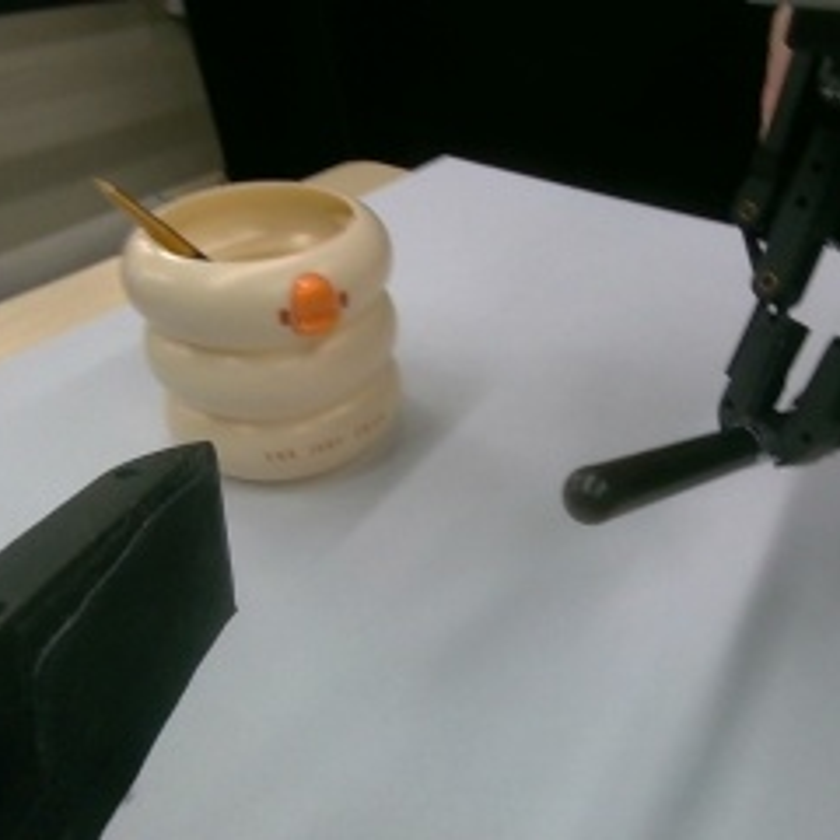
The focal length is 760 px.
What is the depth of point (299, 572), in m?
0.283
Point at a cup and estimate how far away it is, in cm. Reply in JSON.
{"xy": [271, 316], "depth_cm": 26.8}
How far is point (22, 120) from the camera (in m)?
1.398
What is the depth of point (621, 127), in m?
1.045
